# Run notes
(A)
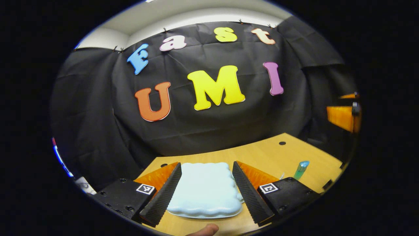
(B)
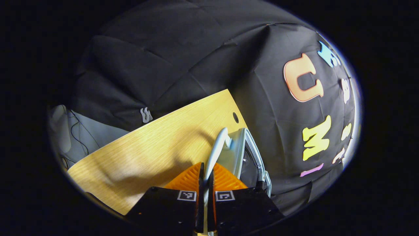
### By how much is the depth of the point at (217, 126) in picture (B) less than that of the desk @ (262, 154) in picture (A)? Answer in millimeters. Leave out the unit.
258

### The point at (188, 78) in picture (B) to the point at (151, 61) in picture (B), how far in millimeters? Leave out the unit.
243

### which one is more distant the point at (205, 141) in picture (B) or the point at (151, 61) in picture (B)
point at (151, 61) in picture (B)

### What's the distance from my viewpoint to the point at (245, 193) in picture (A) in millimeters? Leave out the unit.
74

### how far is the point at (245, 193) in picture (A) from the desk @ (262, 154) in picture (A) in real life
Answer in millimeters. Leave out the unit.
553

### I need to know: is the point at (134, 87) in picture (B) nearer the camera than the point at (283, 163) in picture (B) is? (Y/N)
Y.

